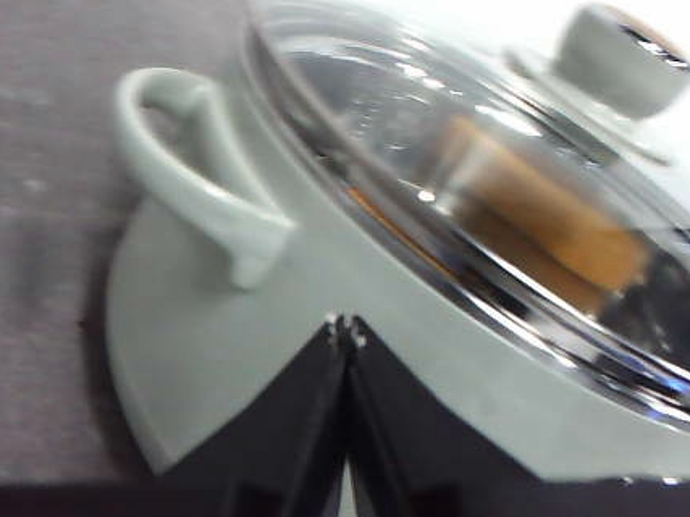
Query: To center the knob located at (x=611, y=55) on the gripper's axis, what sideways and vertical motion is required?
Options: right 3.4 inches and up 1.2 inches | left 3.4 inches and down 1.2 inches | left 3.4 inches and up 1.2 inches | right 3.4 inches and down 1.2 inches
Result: right 3.4 inches and up 1.2 inches
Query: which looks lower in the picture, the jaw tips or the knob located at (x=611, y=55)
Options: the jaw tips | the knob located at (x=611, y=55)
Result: the jaw tips
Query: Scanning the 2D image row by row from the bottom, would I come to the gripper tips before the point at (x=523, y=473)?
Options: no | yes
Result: no
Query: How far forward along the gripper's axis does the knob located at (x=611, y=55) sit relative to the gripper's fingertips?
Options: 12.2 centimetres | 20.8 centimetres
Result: 12.2 centimetres
